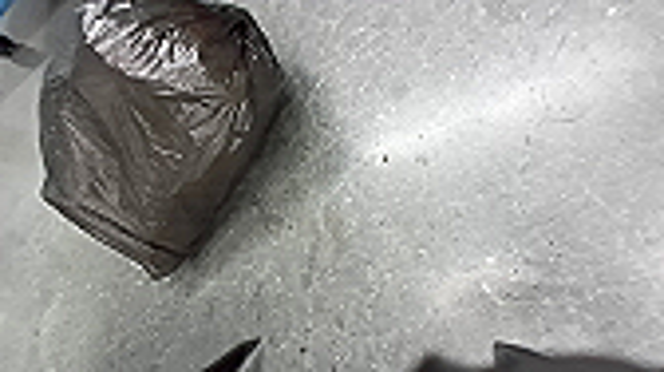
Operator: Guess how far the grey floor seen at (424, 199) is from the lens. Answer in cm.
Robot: approximately 37.0 cm
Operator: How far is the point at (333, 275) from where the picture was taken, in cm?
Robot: approximately 40.6 cm
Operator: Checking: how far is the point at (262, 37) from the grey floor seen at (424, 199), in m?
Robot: approximately 0.259 m
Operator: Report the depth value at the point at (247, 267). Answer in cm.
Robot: approximately 47.3 cm
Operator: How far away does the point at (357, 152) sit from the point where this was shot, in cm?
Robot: approximately 42.0 cm
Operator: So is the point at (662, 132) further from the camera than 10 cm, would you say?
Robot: yes
